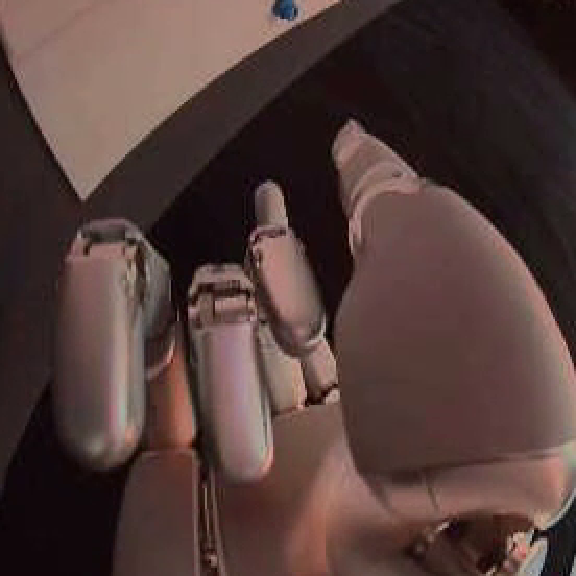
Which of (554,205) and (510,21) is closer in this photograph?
(554,205)

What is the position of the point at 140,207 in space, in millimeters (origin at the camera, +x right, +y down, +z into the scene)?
(-161, -63, 282)

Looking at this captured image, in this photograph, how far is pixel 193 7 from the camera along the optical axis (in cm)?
16.1

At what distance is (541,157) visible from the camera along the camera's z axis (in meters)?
1.055

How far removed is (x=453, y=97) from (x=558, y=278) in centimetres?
89.0

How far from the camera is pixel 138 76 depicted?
168 mm

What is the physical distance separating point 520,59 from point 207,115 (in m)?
2.284

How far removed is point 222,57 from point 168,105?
0.066m

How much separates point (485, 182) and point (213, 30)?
119.3cm

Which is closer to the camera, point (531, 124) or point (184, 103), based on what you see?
point (184, 103)

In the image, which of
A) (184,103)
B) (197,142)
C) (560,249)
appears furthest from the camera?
(560,249)

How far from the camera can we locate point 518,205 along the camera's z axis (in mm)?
960

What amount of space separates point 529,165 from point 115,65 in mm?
1649

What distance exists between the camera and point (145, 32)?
0.478 ft

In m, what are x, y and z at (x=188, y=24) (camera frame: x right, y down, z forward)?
(-0.084, -0.153, 0.171)

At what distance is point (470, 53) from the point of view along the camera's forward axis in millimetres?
1139

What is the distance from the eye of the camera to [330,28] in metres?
0.378

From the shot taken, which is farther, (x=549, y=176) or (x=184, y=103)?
(x=549, y=176)

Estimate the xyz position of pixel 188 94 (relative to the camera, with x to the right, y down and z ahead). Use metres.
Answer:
(-0.099, -0.138, 0.232)

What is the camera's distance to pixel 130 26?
13.3 cm

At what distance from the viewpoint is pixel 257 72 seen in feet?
1.015

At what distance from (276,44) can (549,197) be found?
156.0 cm

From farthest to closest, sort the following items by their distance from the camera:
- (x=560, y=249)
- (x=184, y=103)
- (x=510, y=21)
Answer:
(x=510, y=21)
(x=560, y=249)
(x=184, y=103)
